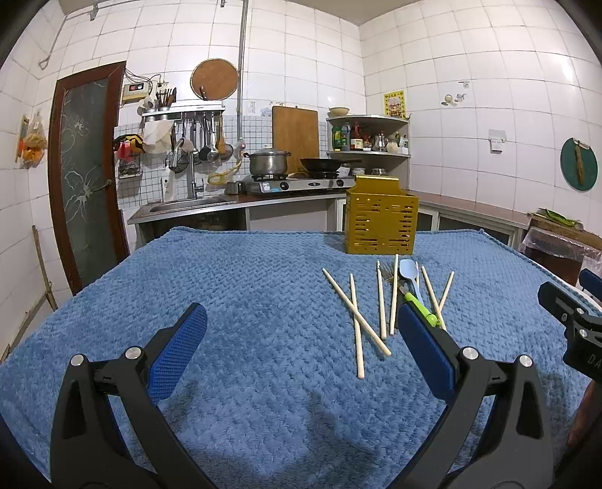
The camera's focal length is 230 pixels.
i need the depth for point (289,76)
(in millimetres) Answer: 1622
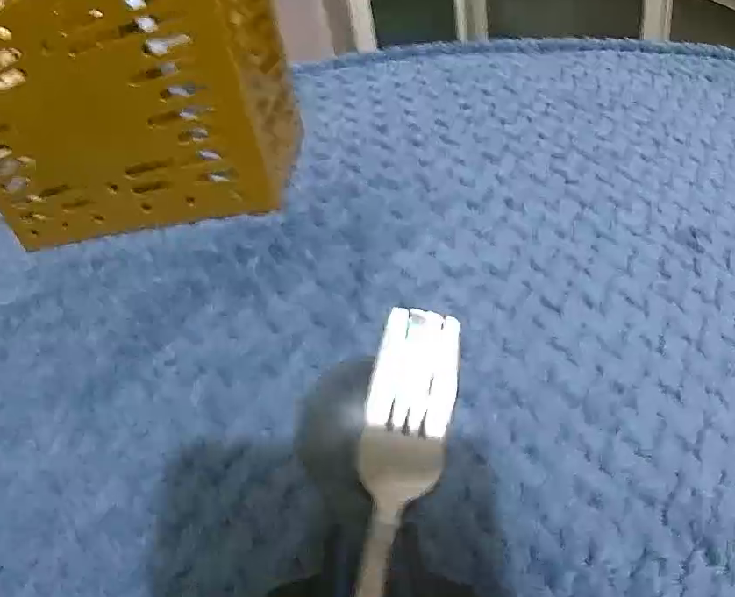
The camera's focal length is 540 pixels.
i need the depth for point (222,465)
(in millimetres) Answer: 150
